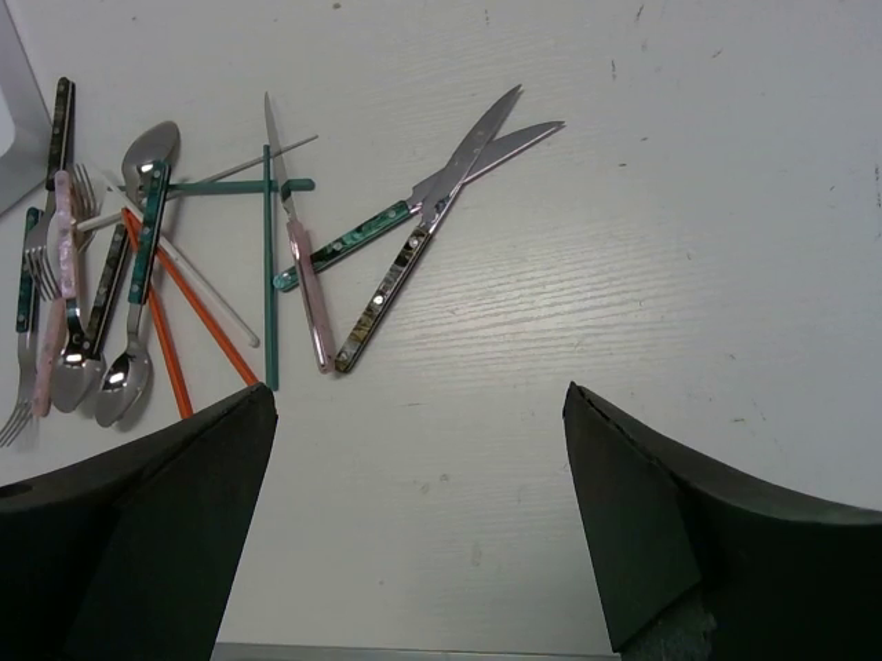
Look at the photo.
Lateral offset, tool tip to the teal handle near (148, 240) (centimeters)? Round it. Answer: 23 cm to the left
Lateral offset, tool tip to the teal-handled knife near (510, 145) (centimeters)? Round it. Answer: 5 cm to the right
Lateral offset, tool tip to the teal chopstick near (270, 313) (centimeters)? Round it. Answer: 12 cm to the left
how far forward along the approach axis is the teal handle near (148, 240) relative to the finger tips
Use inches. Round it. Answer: 10 in
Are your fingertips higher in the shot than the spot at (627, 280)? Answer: no
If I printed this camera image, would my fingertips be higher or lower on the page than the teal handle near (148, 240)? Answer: lower
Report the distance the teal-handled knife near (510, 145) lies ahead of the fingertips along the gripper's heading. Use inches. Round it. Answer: 10 in
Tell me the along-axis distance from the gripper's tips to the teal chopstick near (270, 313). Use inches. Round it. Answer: 7 in
